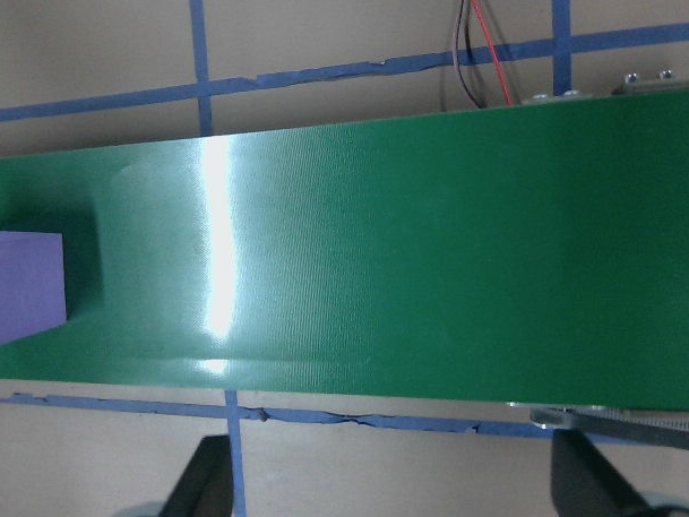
Is the point at column 82, row 69 nearer than 0.3 metres to the camera or not? Reply YES or NO.
=> NO
Find the depth of the point at column 646, row 309. Tell me briefly.
=> Around 0.25 metres.
Is it the case that the point at column 407, row 170 lies farther from the camera than the point at column 360, row 487? Reply YES or NO.
=> NO
Not the pixel distance, the real one: how far is the point at column 539, row 324 from the point at column 360, row 487? Tell me briefly.
=> roughly 0.20 metres
Could you estimate how far the point at column 282, row 163 is from the camera? Answer in a sentence.
=> The camera is 0.29 metres from the point at column 282, row 163.
I want to know how far the point at column 282, row 163 is from the point at column 82, row 69. Tell me briefly.
=> Looks like 0.21 metres.
What depth would a depth sensor at the camera report for the point at column 539, row 324? Tell me briefly.
=> 0.26 metres, roughly.
